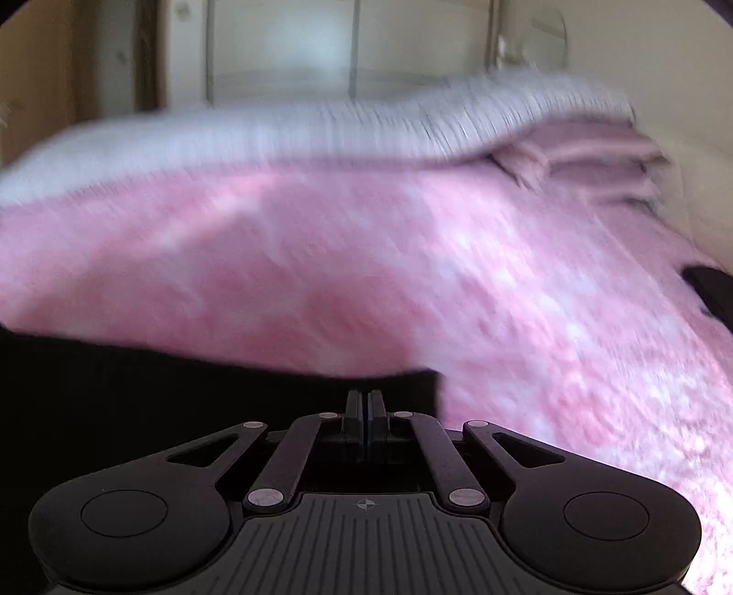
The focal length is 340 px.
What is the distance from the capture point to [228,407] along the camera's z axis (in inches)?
6.89

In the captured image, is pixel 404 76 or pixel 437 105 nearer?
pixel 437 105

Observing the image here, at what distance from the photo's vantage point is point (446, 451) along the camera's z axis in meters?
0.076

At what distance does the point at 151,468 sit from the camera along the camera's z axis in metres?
0.059

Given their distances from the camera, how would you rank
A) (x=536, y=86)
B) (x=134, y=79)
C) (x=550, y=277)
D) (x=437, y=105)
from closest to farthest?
(x=550, y=277)
(x=536, y=86)
(x=437, y=105)
(x=134, y=79)

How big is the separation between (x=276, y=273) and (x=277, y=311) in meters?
0.072

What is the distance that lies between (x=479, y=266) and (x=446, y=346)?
15.1 cm

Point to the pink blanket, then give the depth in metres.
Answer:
[504, 298], 0.316 metres

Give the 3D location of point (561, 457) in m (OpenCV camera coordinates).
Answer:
(0.047, 0.034, 0.068)

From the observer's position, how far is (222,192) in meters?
0.569

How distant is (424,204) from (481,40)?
6.380 feet

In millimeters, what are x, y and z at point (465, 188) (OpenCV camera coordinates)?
(193, -253, 617)

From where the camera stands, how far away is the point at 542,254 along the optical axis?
15.85 inches

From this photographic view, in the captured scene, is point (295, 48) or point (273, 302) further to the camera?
point (295, 48)

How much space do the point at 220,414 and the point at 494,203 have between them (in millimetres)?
560

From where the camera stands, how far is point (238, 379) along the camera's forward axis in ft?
0.621

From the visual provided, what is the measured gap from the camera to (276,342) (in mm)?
259

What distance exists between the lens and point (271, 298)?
311 millimetres
